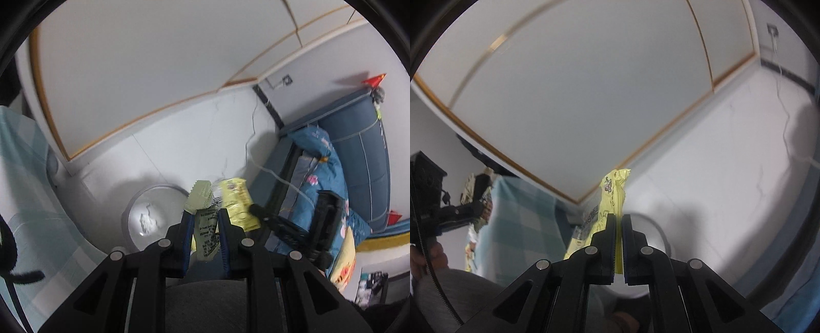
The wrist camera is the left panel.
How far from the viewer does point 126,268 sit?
6.0cm

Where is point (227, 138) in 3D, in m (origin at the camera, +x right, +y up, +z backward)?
(0.133, 0.207, -0.876)

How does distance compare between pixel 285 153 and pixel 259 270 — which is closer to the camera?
pixel 259 270

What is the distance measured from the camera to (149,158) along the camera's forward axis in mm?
586

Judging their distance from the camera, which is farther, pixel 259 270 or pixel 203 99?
pixel 203 99

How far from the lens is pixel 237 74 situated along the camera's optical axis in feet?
2.25

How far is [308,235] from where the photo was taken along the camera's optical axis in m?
0.17

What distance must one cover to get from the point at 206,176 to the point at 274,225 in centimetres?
52.4

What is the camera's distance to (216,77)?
1.914 ft

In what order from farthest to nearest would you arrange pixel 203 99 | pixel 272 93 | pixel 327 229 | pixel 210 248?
pixel 272 93 → pixel 203 99 → pixel 327 229 → pixel 210 248

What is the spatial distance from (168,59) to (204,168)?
1.672ft

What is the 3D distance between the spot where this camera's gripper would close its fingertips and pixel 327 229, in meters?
0.17

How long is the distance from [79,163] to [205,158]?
540mm

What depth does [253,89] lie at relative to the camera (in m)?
1.32

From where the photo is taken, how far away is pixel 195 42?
0.26 meters

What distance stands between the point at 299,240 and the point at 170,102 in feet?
1.93

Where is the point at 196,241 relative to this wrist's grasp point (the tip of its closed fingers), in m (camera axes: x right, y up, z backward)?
(-0.006, -0.017, 0.017)

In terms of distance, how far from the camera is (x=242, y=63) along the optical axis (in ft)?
1.82

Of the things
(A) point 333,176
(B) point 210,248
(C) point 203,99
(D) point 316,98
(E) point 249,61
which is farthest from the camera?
(D) point 316,98

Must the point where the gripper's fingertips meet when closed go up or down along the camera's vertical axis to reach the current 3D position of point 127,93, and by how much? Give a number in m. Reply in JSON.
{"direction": "up", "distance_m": 0.226}

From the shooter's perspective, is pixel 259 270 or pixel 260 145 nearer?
pixel 259 270

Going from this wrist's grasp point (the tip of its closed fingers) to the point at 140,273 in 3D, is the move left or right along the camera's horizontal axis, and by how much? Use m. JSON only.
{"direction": "left", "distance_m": 0.027}

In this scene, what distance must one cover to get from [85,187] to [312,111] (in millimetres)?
1660

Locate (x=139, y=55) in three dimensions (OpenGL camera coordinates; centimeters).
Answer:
(-11.7, 21.5, -20.4)

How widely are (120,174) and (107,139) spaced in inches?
5.67

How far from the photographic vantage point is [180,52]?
272mm

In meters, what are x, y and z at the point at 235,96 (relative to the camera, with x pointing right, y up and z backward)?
(0.235, 0.595, -1.076)
